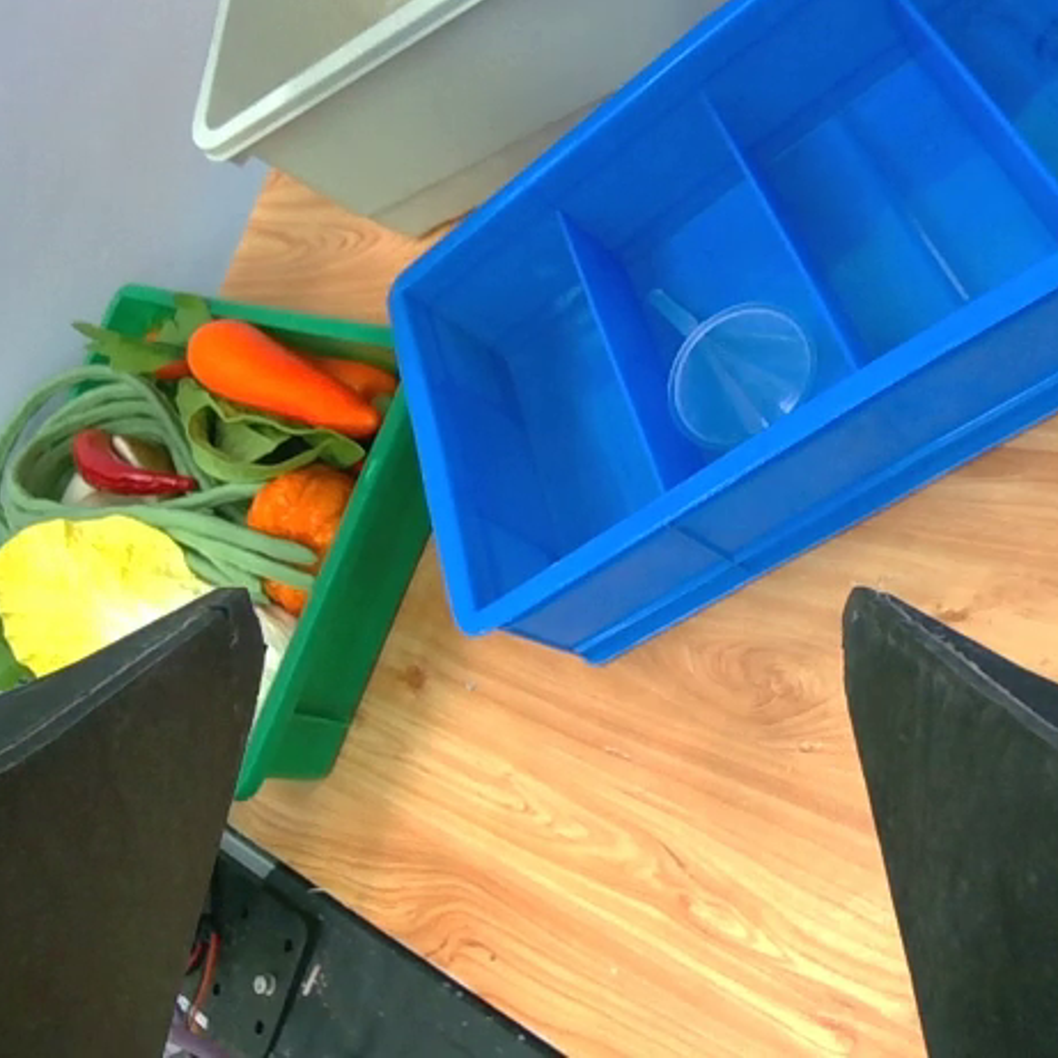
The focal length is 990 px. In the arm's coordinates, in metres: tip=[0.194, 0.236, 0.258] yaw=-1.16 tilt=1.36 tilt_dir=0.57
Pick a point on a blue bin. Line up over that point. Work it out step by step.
Blue bin: pixel (948, 161)
Where the gripper would land: (979, 803)
Error right in the picture ≈ 0.036 m, ignoring height (the point only appears left of the landing spot because of the viewpoint)
Error up in the picture ≈ 0.253 m
Picture right, in the arm's axes = (cos(yaw), sin(yaw)) = (cos(-1.16), sin(-1.16)) = (0.399, -0.917)
Picture up, in the arm's axes = (-sin(yaw), cos(yaw)) = (0.917, 0.399)
Move = error right × picture right + error up × picture up = 0.036 × (0.399, -0.917) + 0.253 × (0.917, 0.399) = (0.246, 0.068) m
New position = tip + move = (0.194, 0.236) + (0.246, 0.068) = (0.440, 0.304) m
Distance to move = √(0.246² + 0.068²) = 0.255 m
Lined up already (within 0.02 m)? 0.255 ≥ 0.02, so no
